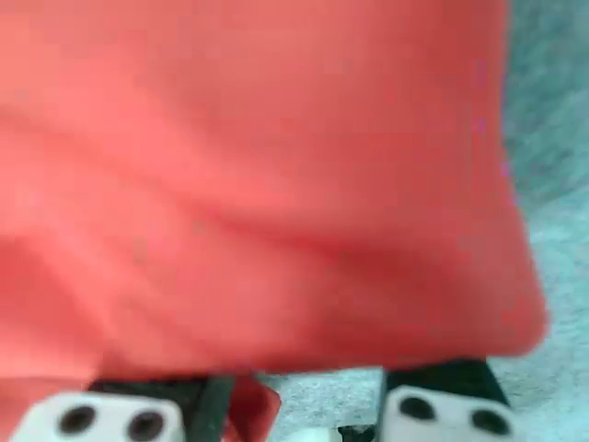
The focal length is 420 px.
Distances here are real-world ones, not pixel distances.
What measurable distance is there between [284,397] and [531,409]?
13.7 centimetres

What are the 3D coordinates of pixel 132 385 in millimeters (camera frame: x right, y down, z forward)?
(-31, 34, 83)

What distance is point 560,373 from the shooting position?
18.3cm

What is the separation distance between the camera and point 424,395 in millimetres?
77

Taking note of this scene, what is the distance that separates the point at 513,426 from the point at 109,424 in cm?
6.9

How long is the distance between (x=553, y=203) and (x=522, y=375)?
115 millimetres

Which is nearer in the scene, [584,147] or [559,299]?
[584,147]

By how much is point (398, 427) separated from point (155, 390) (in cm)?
4.6

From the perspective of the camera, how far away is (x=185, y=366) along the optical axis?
3.53 inches

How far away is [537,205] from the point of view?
99 mm

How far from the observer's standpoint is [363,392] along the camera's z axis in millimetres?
184

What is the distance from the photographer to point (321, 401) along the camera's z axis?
18.9 centimetres

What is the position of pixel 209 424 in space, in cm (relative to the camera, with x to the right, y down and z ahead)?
(-1.6, 4.3, 8.6)

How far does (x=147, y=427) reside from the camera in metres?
0.073

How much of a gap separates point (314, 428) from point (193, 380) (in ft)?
0.501

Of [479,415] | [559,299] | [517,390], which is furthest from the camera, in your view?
[517,390]

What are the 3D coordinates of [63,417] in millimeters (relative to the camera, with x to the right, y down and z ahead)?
(-39, 35, 72)

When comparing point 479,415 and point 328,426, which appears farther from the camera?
point 328,426

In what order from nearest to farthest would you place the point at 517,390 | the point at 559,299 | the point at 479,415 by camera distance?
the point at 479,415
the point at 559,299
the point at 517,390

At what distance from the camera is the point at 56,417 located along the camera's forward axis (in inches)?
2.83

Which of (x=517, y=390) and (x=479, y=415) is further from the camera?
(x=517, y=390)

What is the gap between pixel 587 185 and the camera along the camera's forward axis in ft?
0.310
